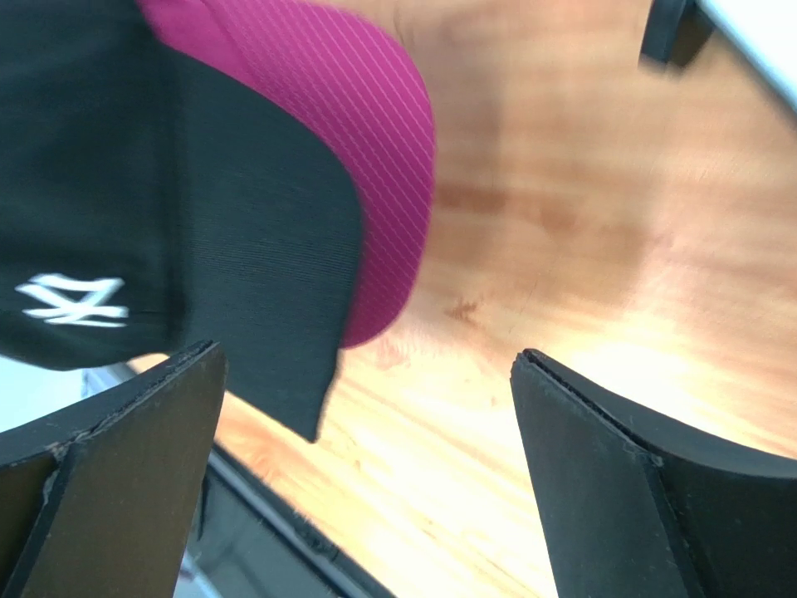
> From the camera's view, does putting your hand on the right side of the white NY logo near column 68, row 312 and pushing move the white NY logo near column 68, row 312 toward the brim near column 296, row 48?
no
> Which way do you tap the white NY logo near column 68, row 312, right or left in this view, to close the gap between it and the brim near column 296, row 48?
right
